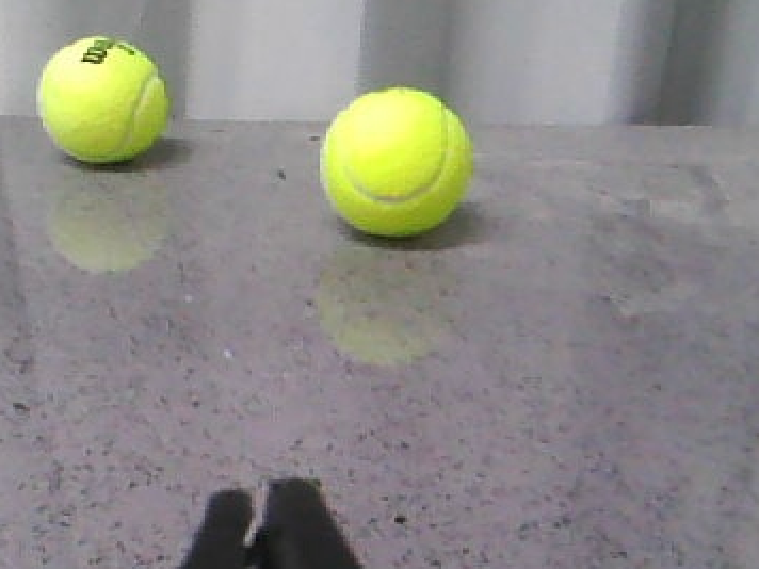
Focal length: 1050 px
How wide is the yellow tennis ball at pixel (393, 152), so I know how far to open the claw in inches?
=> 2.6in.
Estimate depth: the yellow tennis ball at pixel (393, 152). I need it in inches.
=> 17.2in.
